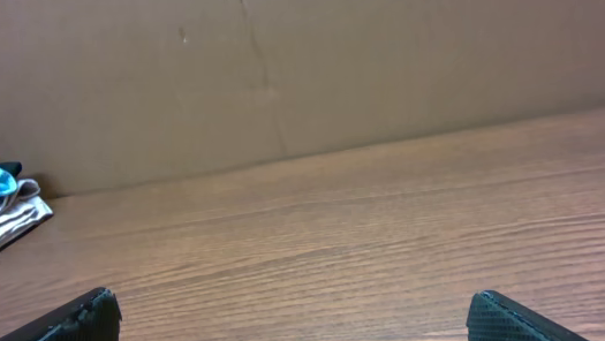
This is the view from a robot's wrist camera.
1. Distance of the brown cardboard wall at (x=331, y=47) from the lens, in mm? Leave out the unit.
551
2. Which is closer: the spot at (x=401, y=212), the spot at (x=126, y=201)?
spot at (x=401, y=212)
3. Which is closer: the spot at (x=357, y=110), the spot at (x=241, y=1)?
spot at (x=241, y=1)
4. How far into the scene is the spot at (x=541, y=100), counting from the camera, in mm? Leave out the unit.
583
